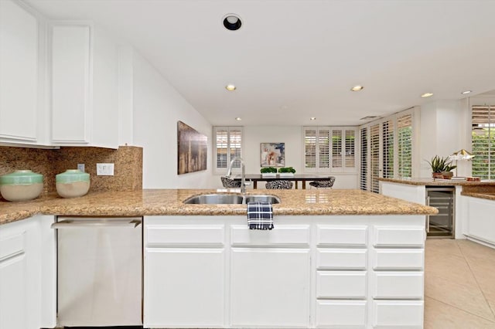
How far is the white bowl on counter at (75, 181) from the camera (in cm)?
179.5
